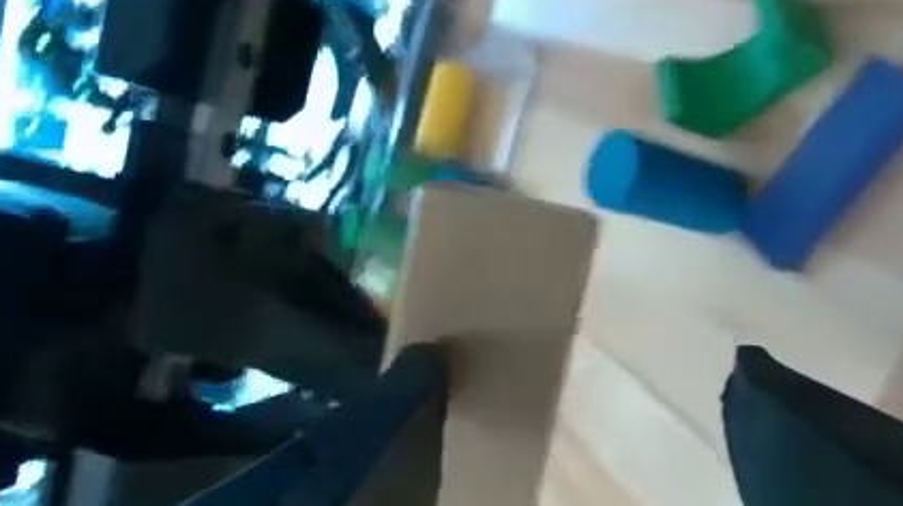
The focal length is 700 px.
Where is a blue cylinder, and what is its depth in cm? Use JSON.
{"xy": [655, 183], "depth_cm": 24.9}
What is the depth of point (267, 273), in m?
0.16
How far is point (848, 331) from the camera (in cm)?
23.0
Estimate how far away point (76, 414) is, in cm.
14.3
